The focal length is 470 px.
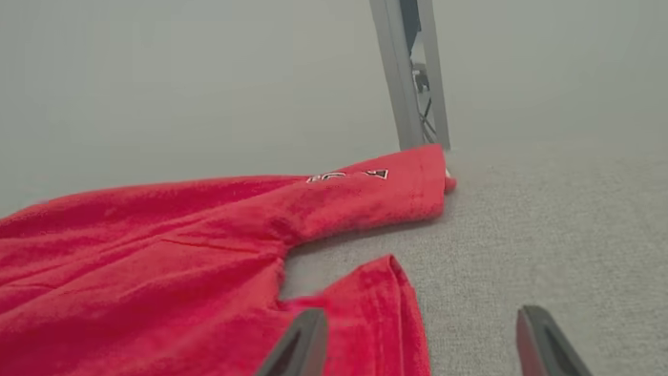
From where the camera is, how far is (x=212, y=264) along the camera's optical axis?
0.747 feet

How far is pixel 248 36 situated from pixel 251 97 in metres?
0.074

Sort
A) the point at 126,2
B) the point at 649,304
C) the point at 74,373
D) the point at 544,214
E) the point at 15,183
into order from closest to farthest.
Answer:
1. the point at 649,304
2. the point at 74,373
3. the point at 544,214
4. the point at 126,2
5. the point at 15,183

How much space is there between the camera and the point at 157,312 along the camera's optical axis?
21.5cm

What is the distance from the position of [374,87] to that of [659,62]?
350 millimetres

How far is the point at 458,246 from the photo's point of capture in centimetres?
22.7

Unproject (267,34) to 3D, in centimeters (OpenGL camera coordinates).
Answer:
(-7.6, 18.2, -61.0)

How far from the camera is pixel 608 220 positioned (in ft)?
0.702

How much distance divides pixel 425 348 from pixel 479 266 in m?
0.056

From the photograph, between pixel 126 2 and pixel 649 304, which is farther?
pixel 126 2

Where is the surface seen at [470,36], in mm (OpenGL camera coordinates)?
(165, 182, -571)

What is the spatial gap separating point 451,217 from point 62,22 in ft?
1.923

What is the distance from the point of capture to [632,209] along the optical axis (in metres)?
0.218

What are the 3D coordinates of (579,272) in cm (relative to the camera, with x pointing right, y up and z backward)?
(10.4, -3.5, -18.6)

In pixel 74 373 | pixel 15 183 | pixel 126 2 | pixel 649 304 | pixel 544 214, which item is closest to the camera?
pixel 649 304

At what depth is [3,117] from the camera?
718 millimetres

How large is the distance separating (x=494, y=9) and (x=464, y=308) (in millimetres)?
467

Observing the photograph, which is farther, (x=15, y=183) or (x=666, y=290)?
(x=15, y=183)

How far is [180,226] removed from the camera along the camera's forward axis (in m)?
0.274

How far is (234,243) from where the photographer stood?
242 mm

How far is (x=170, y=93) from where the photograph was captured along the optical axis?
0.665 m

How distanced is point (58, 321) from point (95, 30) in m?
0.526
